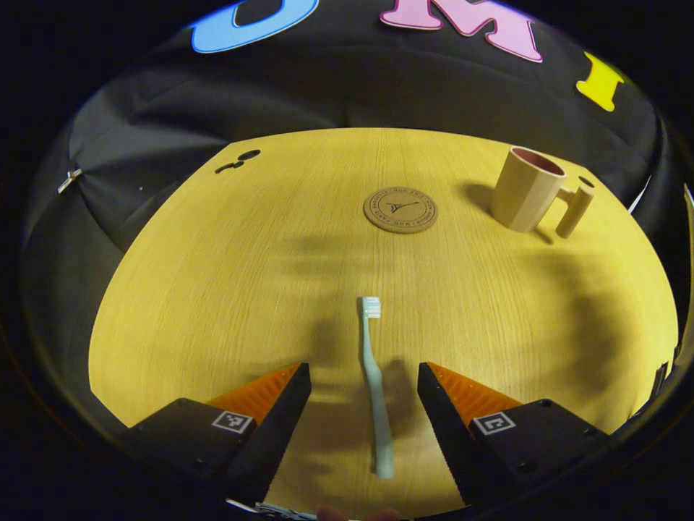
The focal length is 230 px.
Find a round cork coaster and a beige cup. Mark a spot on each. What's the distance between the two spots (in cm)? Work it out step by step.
Round cork coaster: at (400, 208), depth ≈ 28.4 cm
Beige cup: at (529, 185), depth ≈ 19.9 cm
Offset across the image ≈ 14.2 cm
Depth offset = 28.4 - 19.9 = 8.5 cm
Total distance = √(offset across the image² + depth offset²) = √(14.2² + 8.5²) = 16.5 cm
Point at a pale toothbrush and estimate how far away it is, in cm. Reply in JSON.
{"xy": [369, 301], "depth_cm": 20.2}
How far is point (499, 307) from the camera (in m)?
0.196
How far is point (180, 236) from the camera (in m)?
0.268
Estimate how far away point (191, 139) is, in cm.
40.4
